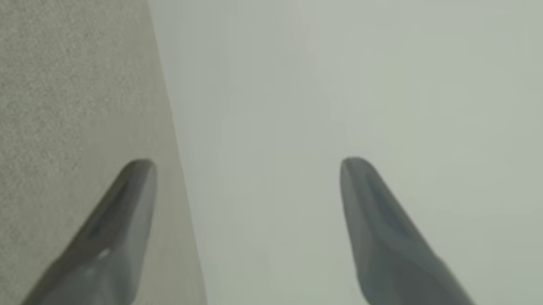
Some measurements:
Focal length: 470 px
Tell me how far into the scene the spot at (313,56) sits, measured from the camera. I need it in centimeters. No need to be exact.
61 cm

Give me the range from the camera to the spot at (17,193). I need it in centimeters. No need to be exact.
20 cm

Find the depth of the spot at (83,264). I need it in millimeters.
76 mm

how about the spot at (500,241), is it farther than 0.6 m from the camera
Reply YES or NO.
YES

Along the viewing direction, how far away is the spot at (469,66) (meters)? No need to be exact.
0.61 m

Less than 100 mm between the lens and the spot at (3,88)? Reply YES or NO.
NO

